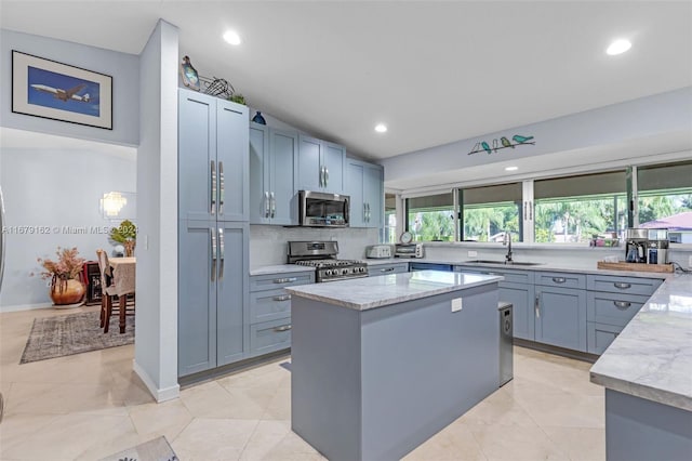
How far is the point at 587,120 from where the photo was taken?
329 centimetres

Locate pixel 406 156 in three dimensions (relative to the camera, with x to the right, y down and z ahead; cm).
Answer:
(87, -108, 493)

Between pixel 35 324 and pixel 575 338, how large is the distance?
667 centimetres

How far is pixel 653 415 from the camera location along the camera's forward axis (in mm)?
817

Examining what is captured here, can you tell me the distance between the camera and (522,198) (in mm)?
4445

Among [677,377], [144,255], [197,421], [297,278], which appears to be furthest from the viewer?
[297,278]

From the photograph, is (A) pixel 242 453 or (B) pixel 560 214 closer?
(A) pixel 242 453

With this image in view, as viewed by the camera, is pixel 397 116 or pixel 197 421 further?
pixel 397 116

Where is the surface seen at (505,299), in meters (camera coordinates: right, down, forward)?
(1.80, 0.78, 3.82)

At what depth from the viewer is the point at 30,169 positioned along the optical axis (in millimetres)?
5781

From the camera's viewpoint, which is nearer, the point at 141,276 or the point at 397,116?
the point at 141,276

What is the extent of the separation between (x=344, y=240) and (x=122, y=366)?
2929 mm

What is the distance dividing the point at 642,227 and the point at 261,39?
13.5ft

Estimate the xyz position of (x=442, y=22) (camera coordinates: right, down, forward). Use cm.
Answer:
(68, -146, 237)

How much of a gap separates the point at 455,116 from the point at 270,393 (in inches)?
128

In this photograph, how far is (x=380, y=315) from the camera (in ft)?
5.81

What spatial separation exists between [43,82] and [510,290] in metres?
4.66

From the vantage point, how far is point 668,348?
107cm

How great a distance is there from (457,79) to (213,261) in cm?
268

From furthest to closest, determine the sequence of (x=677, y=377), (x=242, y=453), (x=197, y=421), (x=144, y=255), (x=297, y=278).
(x=297, y=278), (x=144, y=255), (x=197, y=421), (x=242, y=453), (x=677, y=377)

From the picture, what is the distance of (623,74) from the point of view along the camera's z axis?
273 cm

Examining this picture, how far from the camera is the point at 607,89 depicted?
2.94 metres

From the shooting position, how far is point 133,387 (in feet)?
8.90
